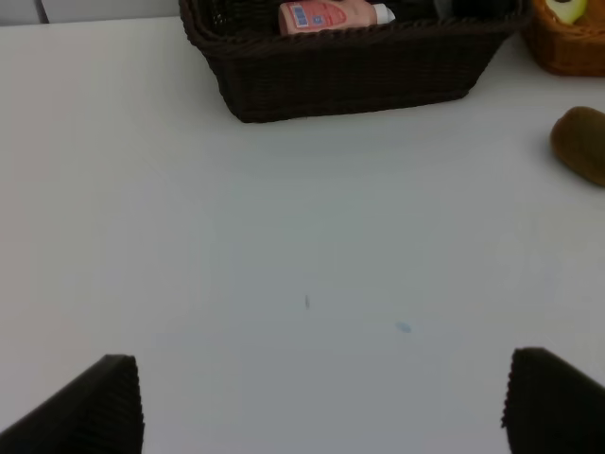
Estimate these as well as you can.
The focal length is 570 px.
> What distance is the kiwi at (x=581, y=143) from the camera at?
19.6 inches
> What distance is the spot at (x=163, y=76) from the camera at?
22.9 inches
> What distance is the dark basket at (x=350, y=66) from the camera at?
19.6 inches
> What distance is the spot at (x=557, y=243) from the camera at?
18.5 inches
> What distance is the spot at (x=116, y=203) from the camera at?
18.8 inches
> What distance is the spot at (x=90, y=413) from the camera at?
3.9 inches
